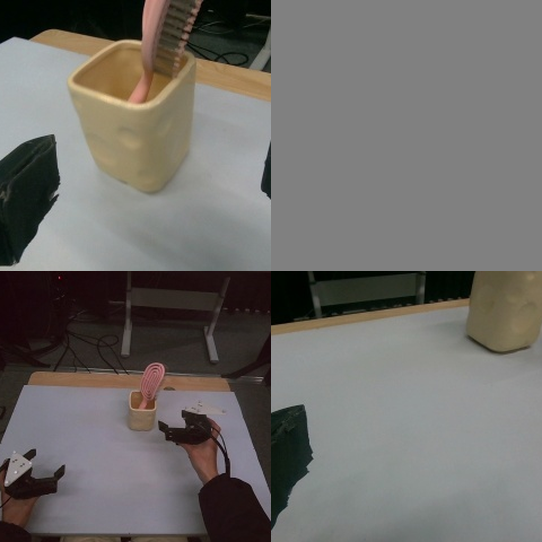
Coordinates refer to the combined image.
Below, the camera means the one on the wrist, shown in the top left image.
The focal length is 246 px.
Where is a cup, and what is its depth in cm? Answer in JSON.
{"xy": [138, 135], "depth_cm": 17.3}
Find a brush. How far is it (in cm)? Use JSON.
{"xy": [167, 34], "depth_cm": 15.3}
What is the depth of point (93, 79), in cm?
21.2
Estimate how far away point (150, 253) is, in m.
0.20
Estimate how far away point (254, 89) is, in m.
0.36
